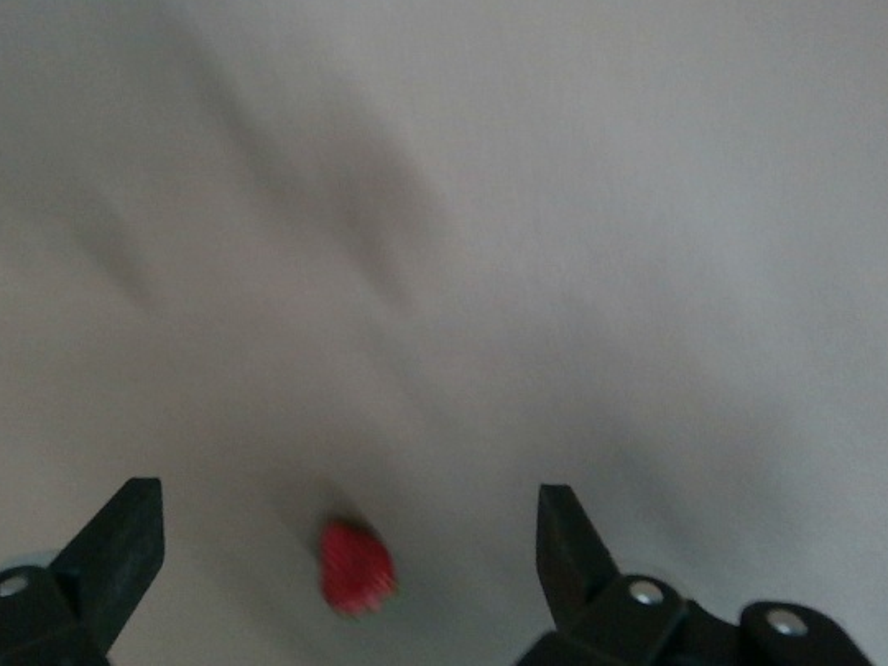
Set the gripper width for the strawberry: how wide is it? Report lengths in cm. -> 3.2 centimetres.
